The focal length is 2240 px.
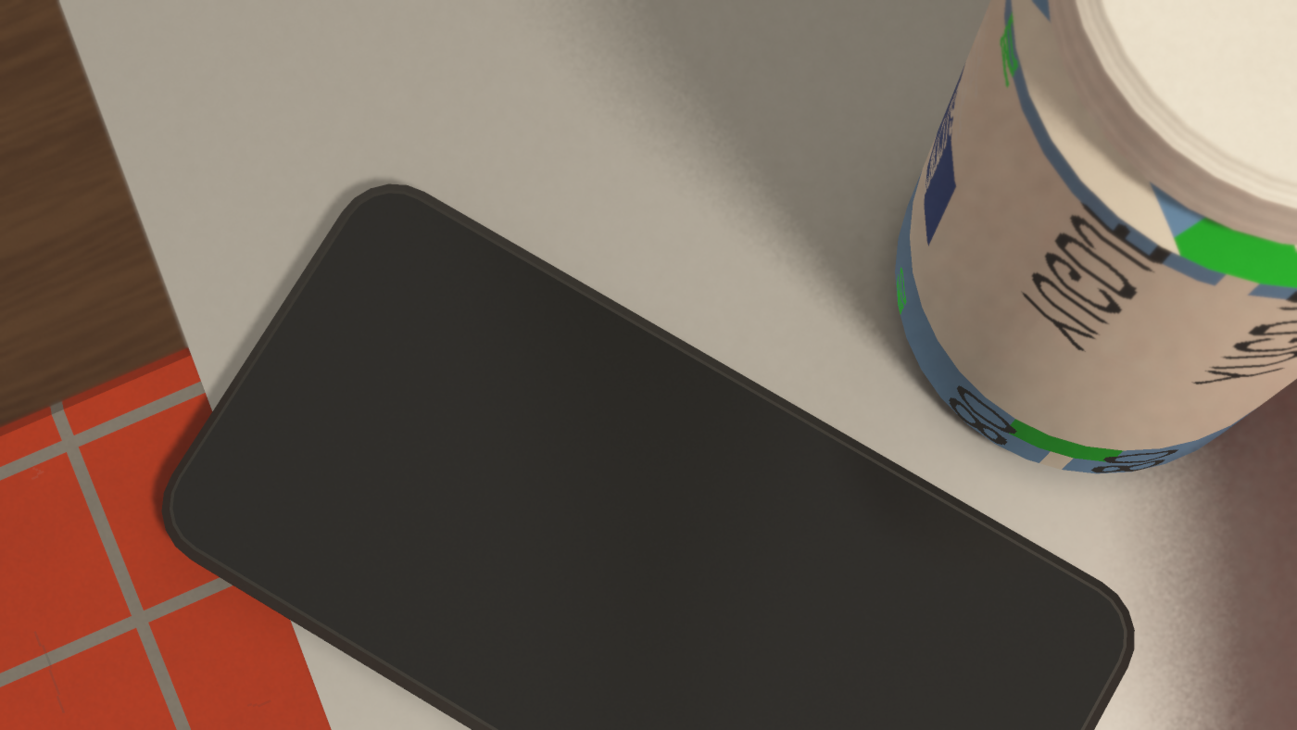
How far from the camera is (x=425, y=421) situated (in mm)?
348

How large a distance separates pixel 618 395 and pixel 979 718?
7.4 cm

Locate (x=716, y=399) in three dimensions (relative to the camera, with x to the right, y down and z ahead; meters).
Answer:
(0.011, 0.005, 0.349)

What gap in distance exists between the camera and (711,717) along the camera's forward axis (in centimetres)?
33.8

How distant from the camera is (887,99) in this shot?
14.50 inches

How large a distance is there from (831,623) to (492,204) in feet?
0.29

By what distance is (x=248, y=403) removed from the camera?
1.144 ft

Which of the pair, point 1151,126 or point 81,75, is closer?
point 1151,126

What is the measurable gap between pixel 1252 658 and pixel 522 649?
11.3 centimetres

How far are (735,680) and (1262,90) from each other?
148 millimetres

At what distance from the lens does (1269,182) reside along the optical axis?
0.719 ft

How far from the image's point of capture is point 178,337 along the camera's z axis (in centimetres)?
100.2

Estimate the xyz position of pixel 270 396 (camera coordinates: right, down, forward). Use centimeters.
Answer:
(-5.9, 0.5, 34.9)

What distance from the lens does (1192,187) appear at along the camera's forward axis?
22.6cm

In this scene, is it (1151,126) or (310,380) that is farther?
(310,380)

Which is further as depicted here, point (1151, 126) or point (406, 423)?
point (406, 423)

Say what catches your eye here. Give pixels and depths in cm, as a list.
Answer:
- phone [605, 516]: 34.5 cm

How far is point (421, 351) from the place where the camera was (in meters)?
0.35
